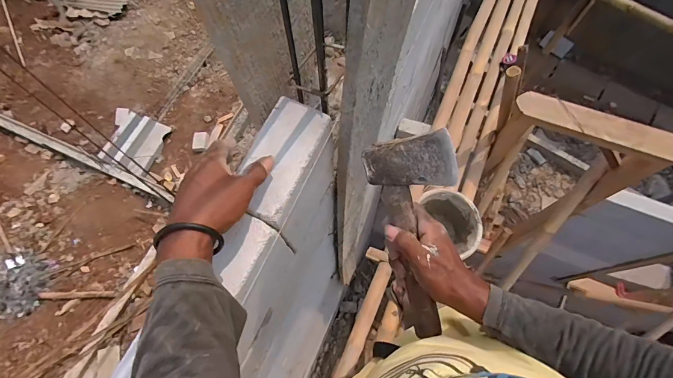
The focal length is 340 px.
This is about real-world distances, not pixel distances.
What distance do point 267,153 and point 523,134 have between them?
1.349 metres

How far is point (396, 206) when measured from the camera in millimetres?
399

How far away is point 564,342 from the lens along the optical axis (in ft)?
1.107

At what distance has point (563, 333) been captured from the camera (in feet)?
1.117

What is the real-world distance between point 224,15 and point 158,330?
285mm

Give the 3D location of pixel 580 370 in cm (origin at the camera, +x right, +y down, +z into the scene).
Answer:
(23.4, 17.4, 32.6)

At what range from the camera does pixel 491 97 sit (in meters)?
1.631

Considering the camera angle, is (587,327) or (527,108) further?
(527,108)

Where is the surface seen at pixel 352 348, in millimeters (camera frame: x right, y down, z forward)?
(62, 616, 1317)

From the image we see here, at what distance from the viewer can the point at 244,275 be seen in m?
0.368

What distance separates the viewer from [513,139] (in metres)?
1.453

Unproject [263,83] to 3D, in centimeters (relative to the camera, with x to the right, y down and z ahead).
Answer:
(-9.5, -13.8, 44.6)

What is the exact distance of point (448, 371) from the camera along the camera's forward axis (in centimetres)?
30.9

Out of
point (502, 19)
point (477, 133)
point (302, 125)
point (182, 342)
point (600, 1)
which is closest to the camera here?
point (182, 342)

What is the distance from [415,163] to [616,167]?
4.621 feet

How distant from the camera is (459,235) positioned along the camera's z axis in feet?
4.453

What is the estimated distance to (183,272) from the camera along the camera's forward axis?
10.86 inches

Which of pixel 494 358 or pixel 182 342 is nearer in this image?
pixel 182 342

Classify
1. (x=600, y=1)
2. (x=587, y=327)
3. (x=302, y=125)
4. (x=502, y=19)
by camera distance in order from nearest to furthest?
1. (x=587, y=327)
2. (x=302, y=125)
3. (x=502, y=19)
4. (x=600, y=1)

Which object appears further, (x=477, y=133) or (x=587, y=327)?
(x=477, y=133)

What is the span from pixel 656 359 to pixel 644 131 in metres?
1.261

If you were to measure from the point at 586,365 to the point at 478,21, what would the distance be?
6.266ft

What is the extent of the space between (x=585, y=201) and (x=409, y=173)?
1.611 m
